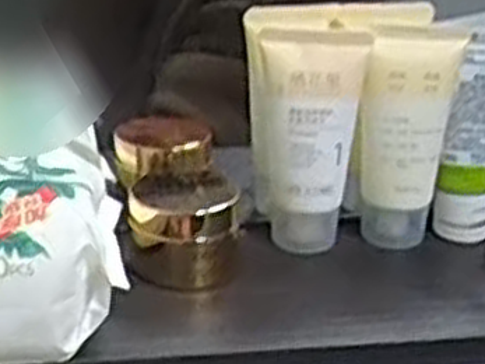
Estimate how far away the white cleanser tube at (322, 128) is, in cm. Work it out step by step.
Edges: (315, 30), (315, 254)
Real size ≈ 10.7 cm
Size in pixels = 254 - 30 = 224 px
Focal length ≈ 1070 px
Depth = focal length × real size / size in pixels = 1070 × 10.7 / 224 = 51.1 cm
